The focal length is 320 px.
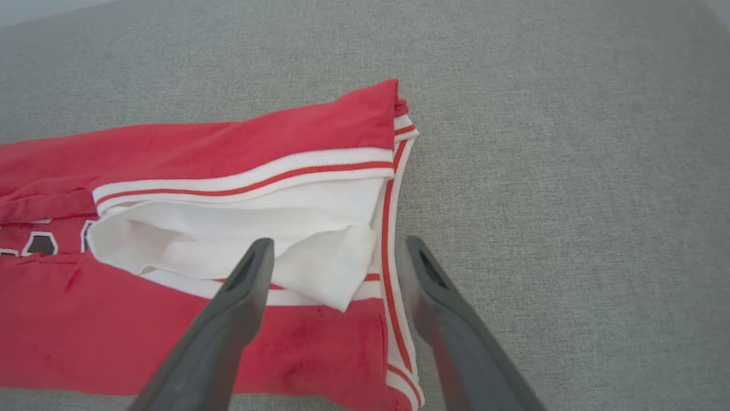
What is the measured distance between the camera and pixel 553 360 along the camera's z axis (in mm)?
151

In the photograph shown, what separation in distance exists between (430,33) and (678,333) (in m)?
0.237

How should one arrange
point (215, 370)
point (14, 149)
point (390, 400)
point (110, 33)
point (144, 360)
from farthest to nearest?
point (110, 33) > point (14, 149) > point (144, 360) > point (390, 400) > point (215, 370)

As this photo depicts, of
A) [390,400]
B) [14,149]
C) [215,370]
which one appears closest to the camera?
[215,370]

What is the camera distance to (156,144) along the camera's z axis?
203 millimetres

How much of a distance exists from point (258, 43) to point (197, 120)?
8.4cm

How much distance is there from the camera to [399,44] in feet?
0.804

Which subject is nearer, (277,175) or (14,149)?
(277,175)

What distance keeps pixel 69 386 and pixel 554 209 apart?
0.286 meters

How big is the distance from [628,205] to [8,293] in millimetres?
369

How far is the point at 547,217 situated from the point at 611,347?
0.231ft

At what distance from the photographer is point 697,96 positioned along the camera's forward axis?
217mm

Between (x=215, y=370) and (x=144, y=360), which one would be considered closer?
(x=215, y=370)

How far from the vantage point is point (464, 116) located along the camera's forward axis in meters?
0.210

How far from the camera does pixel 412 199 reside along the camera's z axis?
18.7 cm

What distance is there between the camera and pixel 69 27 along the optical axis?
310mm

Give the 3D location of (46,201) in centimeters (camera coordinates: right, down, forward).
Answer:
(-20.3, -0.3, 18.9)

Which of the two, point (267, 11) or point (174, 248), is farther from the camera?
point (267, 11)

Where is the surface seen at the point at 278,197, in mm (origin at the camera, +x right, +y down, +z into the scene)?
(-46, -4, 171)

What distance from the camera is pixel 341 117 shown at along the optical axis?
0.182m

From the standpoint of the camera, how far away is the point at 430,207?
184mm

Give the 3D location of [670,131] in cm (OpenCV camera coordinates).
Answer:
(18.8, -4.6, 20.4)

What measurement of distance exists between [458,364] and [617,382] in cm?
13.5
